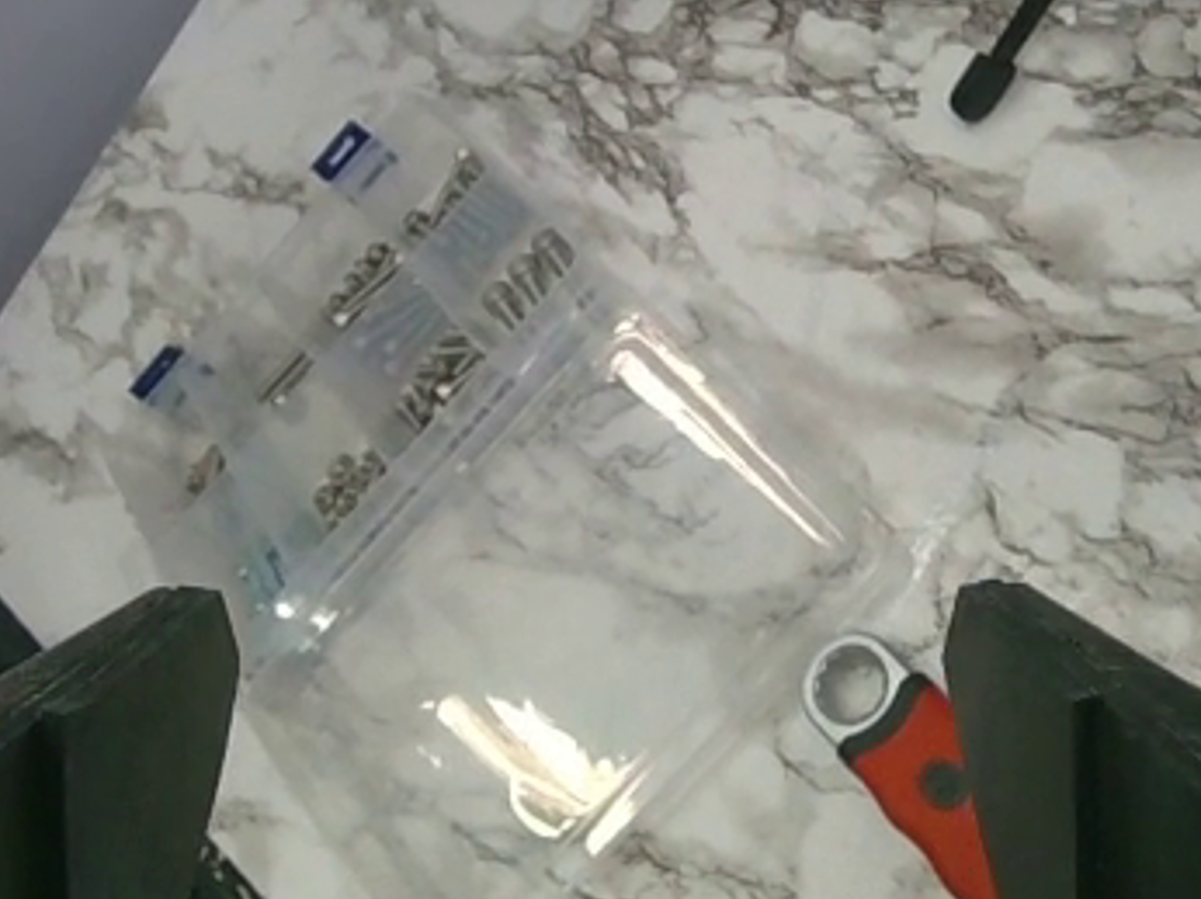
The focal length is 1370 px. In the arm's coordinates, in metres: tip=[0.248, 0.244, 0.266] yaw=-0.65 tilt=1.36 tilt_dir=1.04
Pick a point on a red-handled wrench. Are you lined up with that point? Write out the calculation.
Red-handled wrench: at (886, 716)
Spot straight below the gripper: (1108, 894)
Offset right in the image ≈ -0.050 m
Offset up in the image ≈ 0.050 m
Image right, in the arm's axes = (cos(yaw), sin(yaw)) = (cos(-0.65), sin(-0.65)) = (0.796, -0.605)
Image up, in the arm's axes = (-sin(yaw), cos(yaw)) = (0.605, 0.796)
Move = offset right · image right + offset up · image up = -0.050 · (0.796, -0.605) + 0.050 · (0.605, 0.796) = (-0.010, 0.070) m
New position = tip + move = (0.248, 0.244) + (-0.010, 0.070) = (0.238, 0.314) m
Length of the move = √((-0.010)² + 0.070²) = 0.071 m
Lined up (within 0.02 m)? 0.071 ≥ 0.02, so no
